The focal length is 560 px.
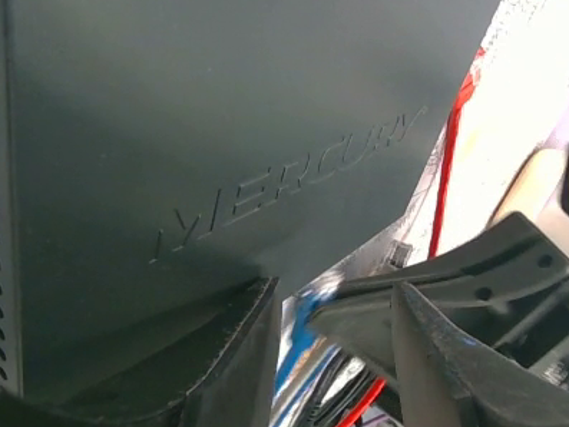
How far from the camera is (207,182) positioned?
105 millimetres

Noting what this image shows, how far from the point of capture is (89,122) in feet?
0.25

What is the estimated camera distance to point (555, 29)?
1.237 ft

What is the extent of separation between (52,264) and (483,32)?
0.512 feet

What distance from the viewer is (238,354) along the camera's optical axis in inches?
3.70

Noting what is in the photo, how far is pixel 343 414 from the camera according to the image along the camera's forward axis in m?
0.50

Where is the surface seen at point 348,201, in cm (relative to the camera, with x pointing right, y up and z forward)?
(2.0, 0.4, 17.0)

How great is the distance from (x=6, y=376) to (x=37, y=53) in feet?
0.19

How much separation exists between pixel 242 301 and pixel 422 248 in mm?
307

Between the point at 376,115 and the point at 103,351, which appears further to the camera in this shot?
the point at 376,115

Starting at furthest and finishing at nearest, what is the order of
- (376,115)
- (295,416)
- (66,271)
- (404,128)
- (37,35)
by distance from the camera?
(295,416) → (404,128) → (376,115) → (66,271) → (37,35)

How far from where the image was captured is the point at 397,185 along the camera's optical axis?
19.9cm

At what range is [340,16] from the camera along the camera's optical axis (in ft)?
0.36

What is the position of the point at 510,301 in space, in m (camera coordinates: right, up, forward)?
(0.105, -0.041, 0.252)

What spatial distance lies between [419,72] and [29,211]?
115 millimetres

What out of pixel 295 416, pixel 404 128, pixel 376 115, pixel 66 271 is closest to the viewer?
pixel 66 271

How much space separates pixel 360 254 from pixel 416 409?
0.20 m

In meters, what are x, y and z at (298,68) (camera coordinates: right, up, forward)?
(0.003, 0.028, 0.108)

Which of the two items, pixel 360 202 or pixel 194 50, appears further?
pixel 360 202

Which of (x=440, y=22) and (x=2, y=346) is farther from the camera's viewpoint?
(x=440, y=22)

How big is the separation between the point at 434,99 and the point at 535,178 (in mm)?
496

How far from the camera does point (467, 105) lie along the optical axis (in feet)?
1.00

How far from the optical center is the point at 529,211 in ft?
2.03
